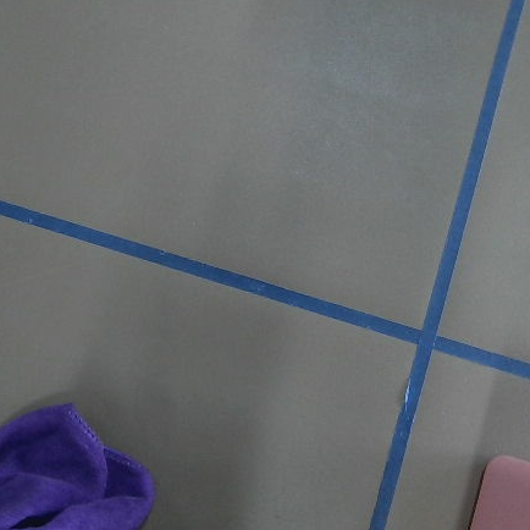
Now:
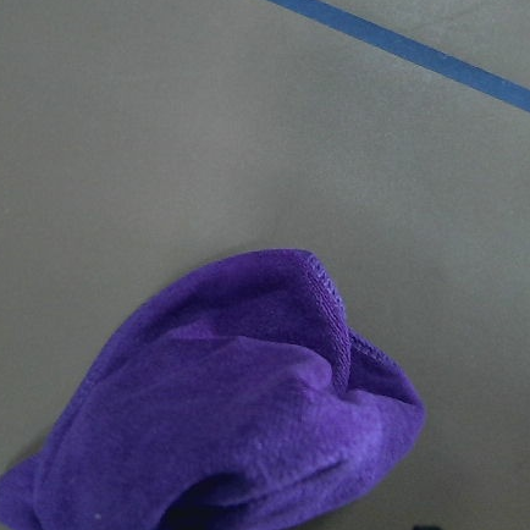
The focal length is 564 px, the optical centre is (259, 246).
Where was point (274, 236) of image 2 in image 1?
[59, 391]
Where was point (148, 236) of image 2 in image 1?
out of view
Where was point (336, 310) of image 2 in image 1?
[91, 442]
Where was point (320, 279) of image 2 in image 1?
[77, 424]
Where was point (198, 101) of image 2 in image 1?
[3, 305]
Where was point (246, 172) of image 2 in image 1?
[38, 350]
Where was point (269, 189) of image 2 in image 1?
[54, 359]
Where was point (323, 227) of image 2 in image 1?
[91, 381]
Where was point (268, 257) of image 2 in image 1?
[45, 413]
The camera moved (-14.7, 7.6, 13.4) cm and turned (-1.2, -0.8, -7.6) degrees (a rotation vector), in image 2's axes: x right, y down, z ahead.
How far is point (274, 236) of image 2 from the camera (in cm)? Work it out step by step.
Match in image 1: (59, 391)
Lens distortion: small
With the camera's turn undone = (59, 391) rotated by (1.2, 0.8, 7.6) degrees = (52, 351)
Parallax in x = 52 - 274 = -222 px
Pixels from centre = 52 - 259 = -207 px
Depth = (focal length × move right - pixels from centre × move ahead) / parallax = (564 × (-14.7) - (-207) × 13.4) / (-222) = (-8290.8 - (-2773.8)) / (-222) = -5517 / (-222) = 24.9 cm
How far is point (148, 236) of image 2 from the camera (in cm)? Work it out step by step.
Match in image 1: out of view, so can't triangulate
Depth by eye ≈ 25.2 cm
